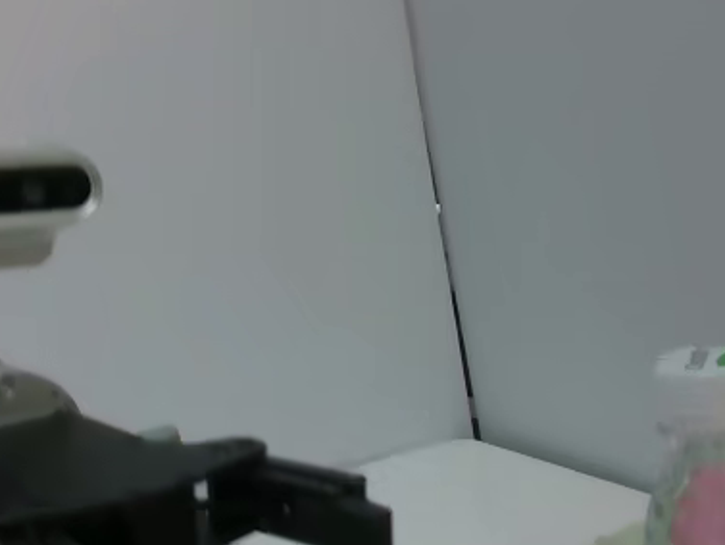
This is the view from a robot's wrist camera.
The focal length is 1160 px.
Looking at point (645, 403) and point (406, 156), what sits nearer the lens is point (645, 403).
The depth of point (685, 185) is 67.0 centimeters.
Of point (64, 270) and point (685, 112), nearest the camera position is point (685, 112).
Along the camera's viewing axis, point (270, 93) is 88.3 centimeters out.
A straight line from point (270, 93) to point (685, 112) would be 33.8 centimeters long.
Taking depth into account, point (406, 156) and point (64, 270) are 28.3 centimeters apart.
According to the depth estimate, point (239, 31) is 87.1 centimeters from the camera.
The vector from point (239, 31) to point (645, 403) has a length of 39.7 centimeters.
